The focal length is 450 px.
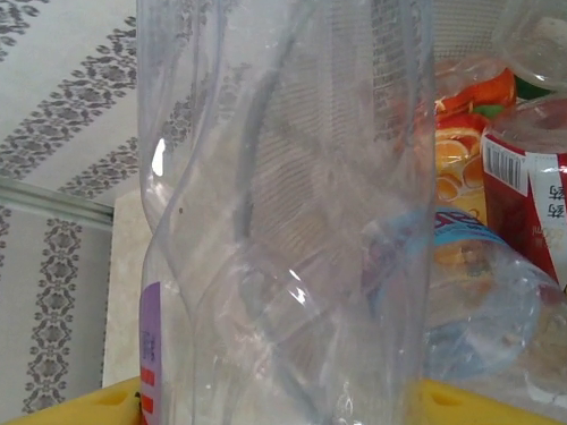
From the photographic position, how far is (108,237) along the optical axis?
0.935 meters

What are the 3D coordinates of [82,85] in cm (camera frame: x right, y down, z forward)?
(-25.4, -16.0, 56.3)

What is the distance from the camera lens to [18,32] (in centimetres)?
47.6

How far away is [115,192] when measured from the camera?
2.807 feet

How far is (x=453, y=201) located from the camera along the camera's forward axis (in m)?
0.255

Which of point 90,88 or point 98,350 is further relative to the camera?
point 98,350

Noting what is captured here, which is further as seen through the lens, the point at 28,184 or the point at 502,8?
the point at 28,184

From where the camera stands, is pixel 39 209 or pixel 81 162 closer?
pixel 81 162

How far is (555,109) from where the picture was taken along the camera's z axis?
20.9 centimetres

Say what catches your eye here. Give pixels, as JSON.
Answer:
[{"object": "clear bottle", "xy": [289, 237]}]

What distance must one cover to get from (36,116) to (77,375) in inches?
18.78

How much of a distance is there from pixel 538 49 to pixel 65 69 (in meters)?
0.501

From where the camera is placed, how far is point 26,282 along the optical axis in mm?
785

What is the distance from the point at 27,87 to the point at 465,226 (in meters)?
0.568

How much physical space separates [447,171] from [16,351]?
2.562 feet

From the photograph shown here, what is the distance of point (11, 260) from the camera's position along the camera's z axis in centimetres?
77.7

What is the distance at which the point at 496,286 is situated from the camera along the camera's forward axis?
0.532ft

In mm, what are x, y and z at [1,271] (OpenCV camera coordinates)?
(-490, 103, 759)
